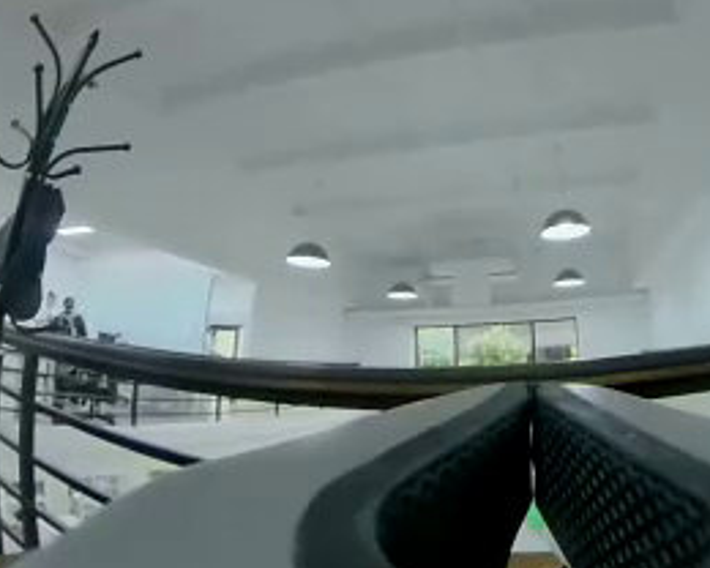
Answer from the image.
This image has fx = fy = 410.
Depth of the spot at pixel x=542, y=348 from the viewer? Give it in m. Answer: 6.26 meters, roughly.
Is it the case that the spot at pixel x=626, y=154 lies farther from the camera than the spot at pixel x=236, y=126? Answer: no
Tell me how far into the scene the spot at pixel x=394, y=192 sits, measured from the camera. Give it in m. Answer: About 6.33 meters from the camera.
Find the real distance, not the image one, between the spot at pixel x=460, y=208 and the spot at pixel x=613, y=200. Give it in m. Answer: Around 2.37 meters.
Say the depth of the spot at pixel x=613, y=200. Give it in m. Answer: 5.17 meters from the camera.
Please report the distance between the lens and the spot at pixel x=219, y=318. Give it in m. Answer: About 7.44 meters from the camera.
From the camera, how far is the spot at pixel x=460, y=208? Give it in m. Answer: Looks like 6.16 meters.
